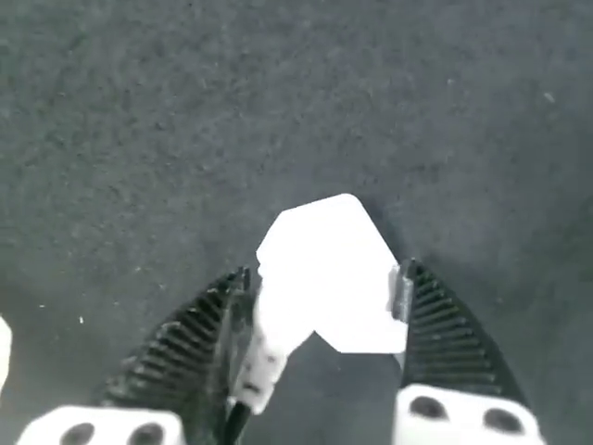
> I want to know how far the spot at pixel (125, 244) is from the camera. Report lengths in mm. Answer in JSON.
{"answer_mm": 143}
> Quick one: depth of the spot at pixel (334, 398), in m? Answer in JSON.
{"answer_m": 0.168}
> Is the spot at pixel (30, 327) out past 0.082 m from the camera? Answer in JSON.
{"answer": true}
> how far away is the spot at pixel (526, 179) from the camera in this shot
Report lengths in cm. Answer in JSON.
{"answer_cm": 11.9}
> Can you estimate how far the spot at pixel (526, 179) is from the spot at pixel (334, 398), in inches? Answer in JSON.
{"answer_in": 4.3}
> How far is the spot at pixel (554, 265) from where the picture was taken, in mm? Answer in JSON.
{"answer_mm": 131}
